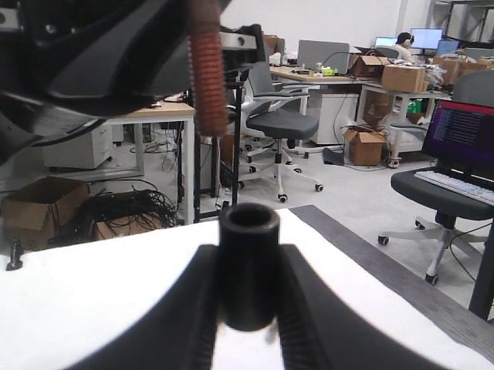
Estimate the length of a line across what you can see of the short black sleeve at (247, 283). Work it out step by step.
Actual span ≈ 3.7 cm
Endpoints: (245, 331), (251, 203)
Span in pixels = sqrt((251 - 245)^2 + (331 - 203)^2) = 128 px
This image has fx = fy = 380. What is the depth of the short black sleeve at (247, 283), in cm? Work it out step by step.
Distance = focal length * actual span / span in pixels = 380 * 3.7 / 128 = 11.0 cm
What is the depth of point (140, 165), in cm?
311.5
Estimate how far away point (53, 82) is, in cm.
12.9
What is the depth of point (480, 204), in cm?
166.1
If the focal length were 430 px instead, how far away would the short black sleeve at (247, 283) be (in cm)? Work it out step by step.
Distance = focal length * actual span / span in pixels = 430 * 3.7 / 128 = 12.4 cm
